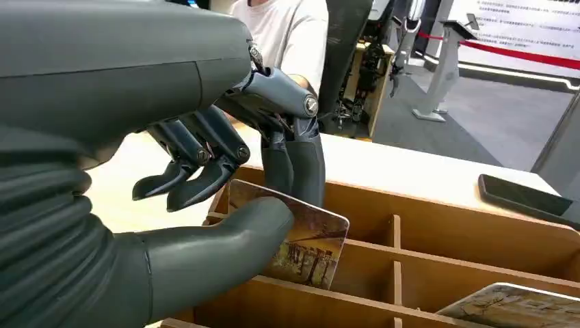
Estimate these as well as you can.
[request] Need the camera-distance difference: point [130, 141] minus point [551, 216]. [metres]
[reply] approx. 0.098 meters
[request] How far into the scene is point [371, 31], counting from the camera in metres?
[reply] approx. 1.645 meters
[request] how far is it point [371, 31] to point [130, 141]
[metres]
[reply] approx. 1.553 meters
